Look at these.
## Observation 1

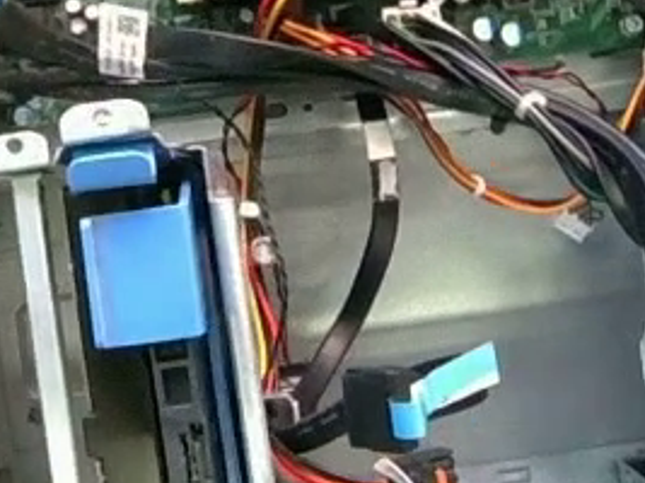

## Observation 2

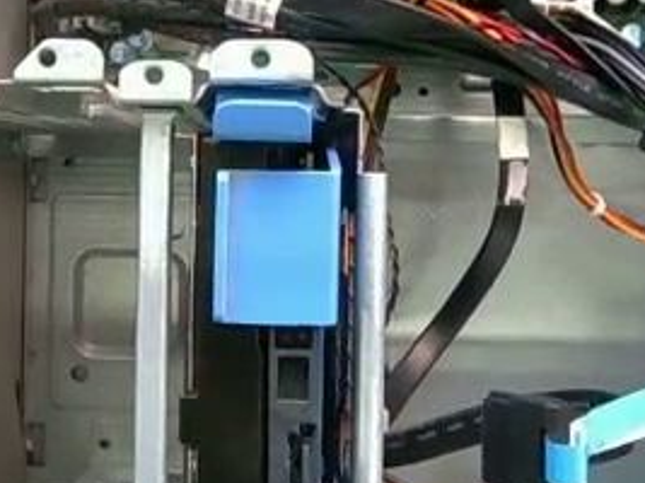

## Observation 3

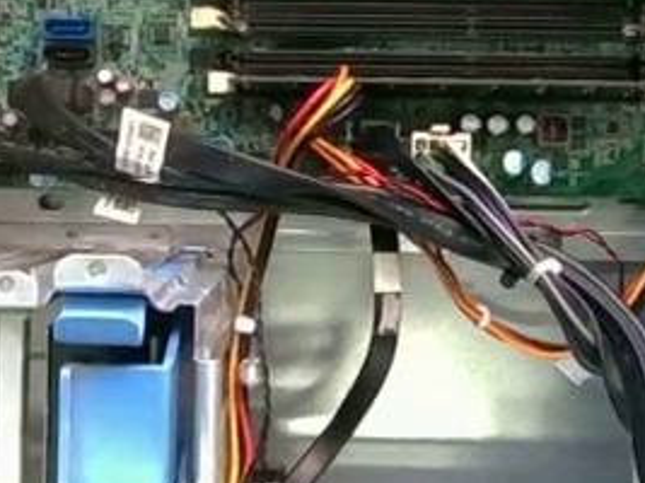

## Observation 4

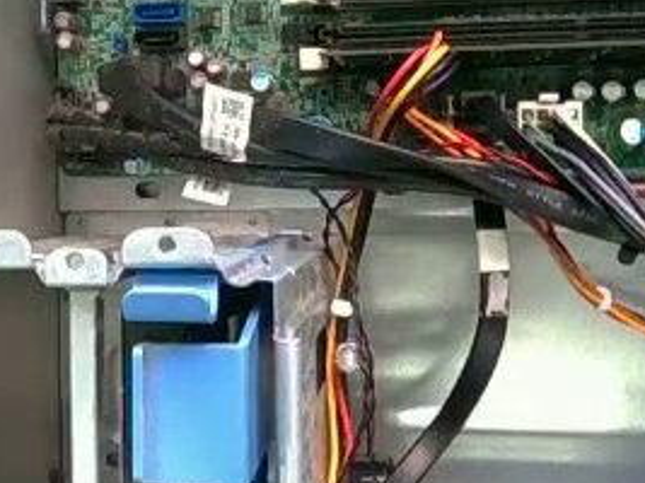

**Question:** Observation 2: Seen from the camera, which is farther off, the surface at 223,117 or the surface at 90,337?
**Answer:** Probably the surface at 90,337.

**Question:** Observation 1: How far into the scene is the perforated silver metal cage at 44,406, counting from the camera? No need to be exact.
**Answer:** Depth: 189 mm.

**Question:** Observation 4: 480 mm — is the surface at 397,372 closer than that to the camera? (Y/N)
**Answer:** Y

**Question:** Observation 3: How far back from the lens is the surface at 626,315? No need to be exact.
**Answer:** The surface at 626,315 sits about 266 mm away.

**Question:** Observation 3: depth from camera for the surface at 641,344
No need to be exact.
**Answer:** About 254 mm from the camera.

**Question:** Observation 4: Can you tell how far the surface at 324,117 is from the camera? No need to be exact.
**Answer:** About 311 mm from the camera.

